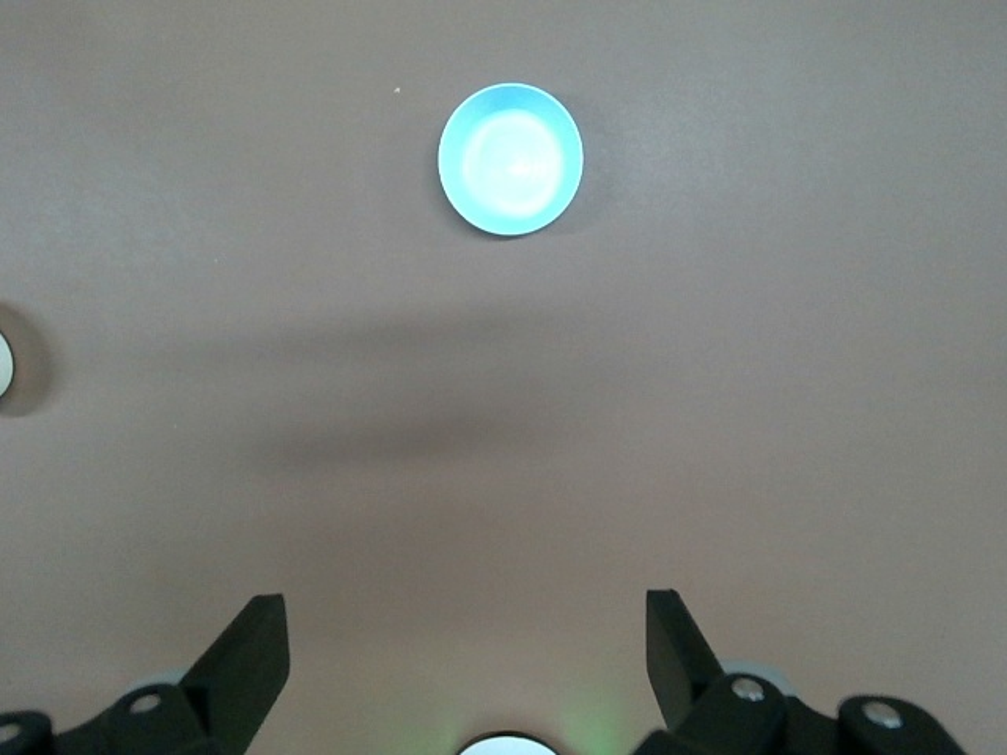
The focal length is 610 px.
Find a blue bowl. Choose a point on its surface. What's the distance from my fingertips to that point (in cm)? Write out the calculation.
Where the fingertips would meet: at (467, 601), depth ~ 16.4 cm
Blue bowl: at (512, 158), depth ~ 54.1 cm
Ahead = object depth - fingertip depth = 54.1 - 16.4 = 37.7 cm
Right of the fingertips ~ 1.5 cm
Down from the fingertips ~ -25.7 cm
Total distance = sqrt(ahead**2 + right**2 + down**2) = sqrt(37.7**2 + 1.5**2 + (-25.7)**2) = 45.7 cm
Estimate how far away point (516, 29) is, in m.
0.518
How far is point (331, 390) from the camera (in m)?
0.600
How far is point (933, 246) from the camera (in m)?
0.539
